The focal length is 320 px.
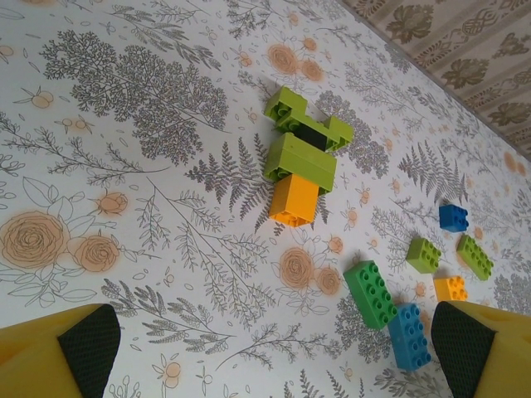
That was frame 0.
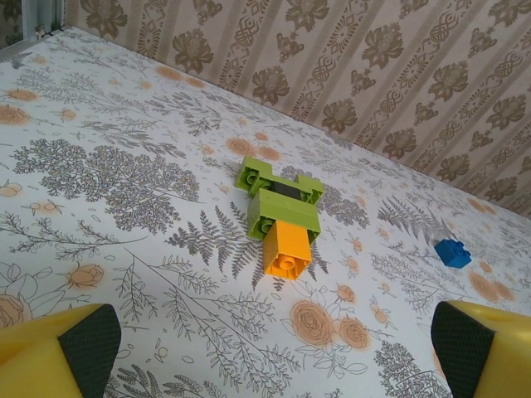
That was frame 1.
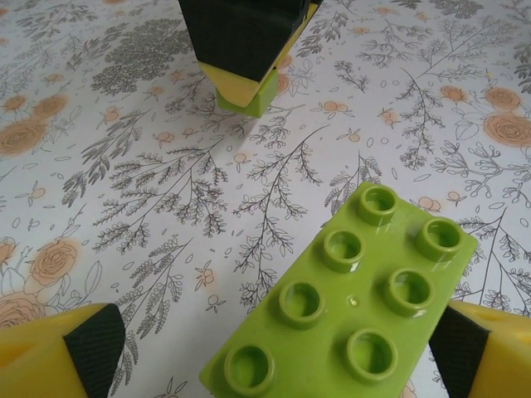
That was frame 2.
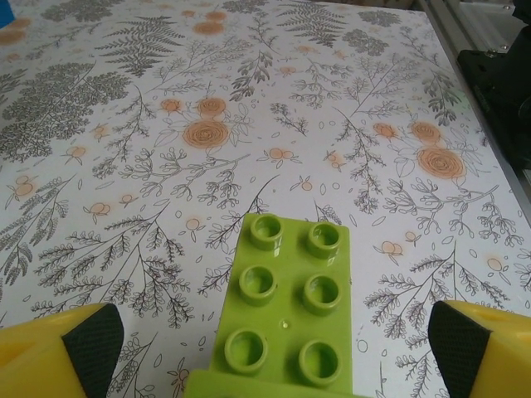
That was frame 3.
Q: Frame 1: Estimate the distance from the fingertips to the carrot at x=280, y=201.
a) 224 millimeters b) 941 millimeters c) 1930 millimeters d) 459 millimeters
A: a
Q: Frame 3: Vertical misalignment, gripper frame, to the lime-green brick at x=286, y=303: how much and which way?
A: up: 14 millimeters
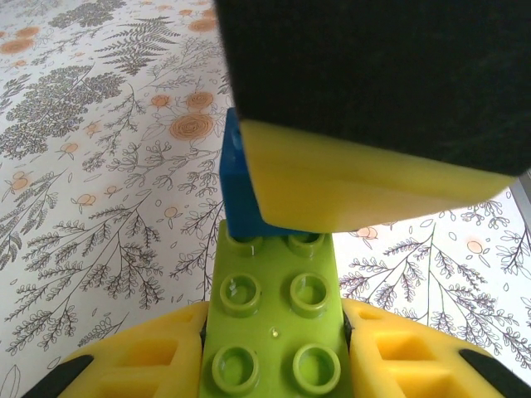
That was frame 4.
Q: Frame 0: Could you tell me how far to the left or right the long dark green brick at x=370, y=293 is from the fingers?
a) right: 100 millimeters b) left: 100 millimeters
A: a
